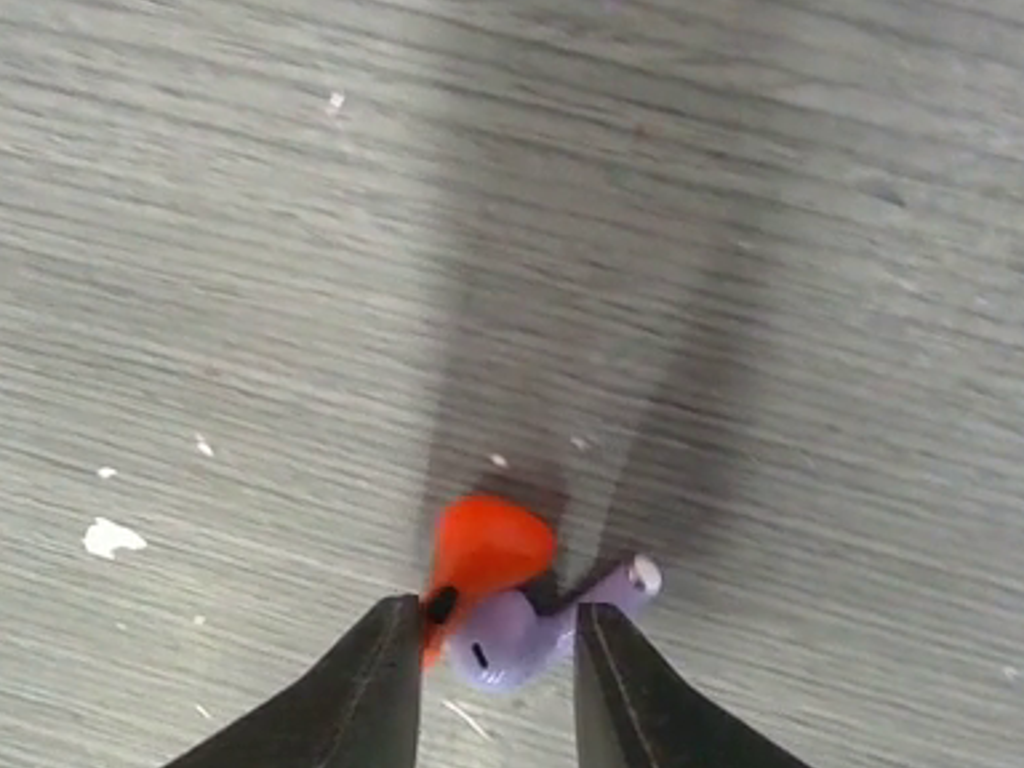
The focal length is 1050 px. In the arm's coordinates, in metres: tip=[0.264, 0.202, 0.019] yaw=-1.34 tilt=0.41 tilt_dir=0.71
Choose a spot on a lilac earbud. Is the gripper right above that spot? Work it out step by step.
Lilac earbud: pixel (505, 644)
Where the gripper would land: (502, 605)
Gap right in the image ≈ 0.001 m
Gap up in the image ≈ -0.006 m
Image right, in the arm's axes = (cos(yaw), sin(yaw)) = (cos(-1.34), sin(-1.34)) = (0.229, -0.973)
Image up, in the arm's axes = (-sin(yaw), cos(yaw)) = (0.973, 0.229)
Move = gap right × image right + gap up × image up = 0.001 × (0.229, -0.973) + (-0.006) × (0.973, 0.229) = (-0.006, -0.002) m
Goal = tip + move = (0.264, 0.202) + (-0.006, -0.002) = (0.258, 0.200) m
Distance to move = √((-0.006)² + (-0.002)²) = 0.006 m
Lined up (within 0.02 m)? 0.006 < 0.02, so yes
